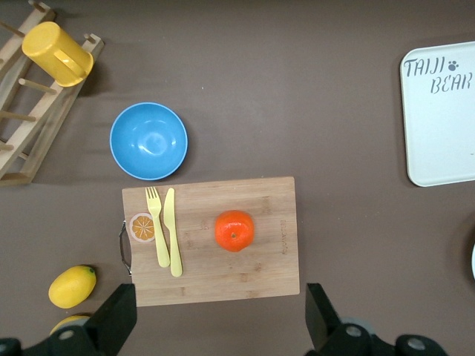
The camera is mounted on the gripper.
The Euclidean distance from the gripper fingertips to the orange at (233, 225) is 33.4 cm.
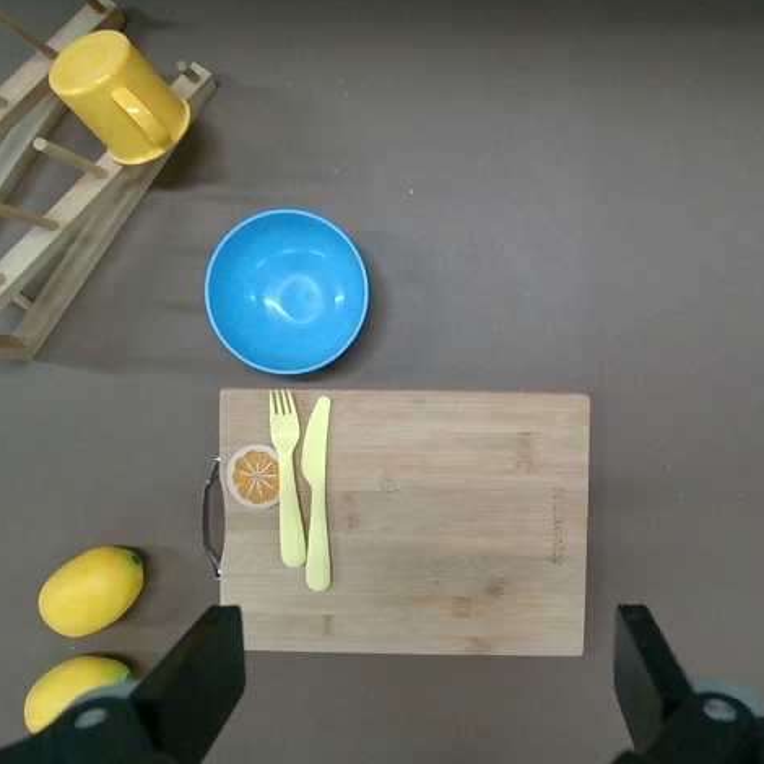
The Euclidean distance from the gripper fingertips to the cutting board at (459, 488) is 39.8 cm.
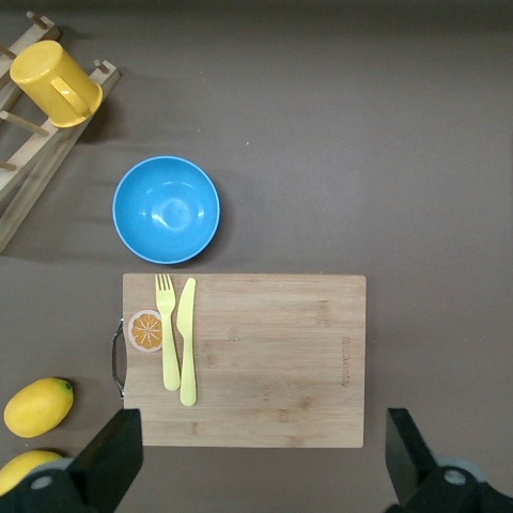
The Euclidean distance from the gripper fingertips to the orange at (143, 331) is 43.7 cm.
